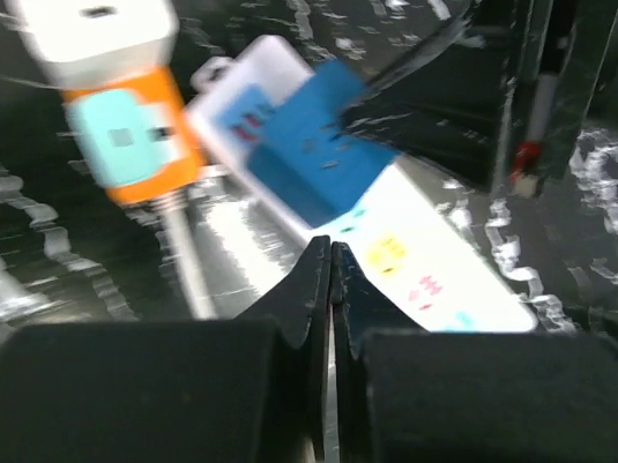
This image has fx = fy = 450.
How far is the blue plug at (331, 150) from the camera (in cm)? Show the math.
True size ≈ 5.8 cm
Opposite edges: (282, 104), (369, 185)
Size in the image = √((369 - 282)² + (185 - 104)²) = 119 px
Depth = focal length · true size / size in the image = 450 · 5.8 / 119 = 21.9 cm
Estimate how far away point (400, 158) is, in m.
0.347
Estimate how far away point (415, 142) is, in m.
0.197
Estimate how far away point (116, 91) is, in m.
0.198
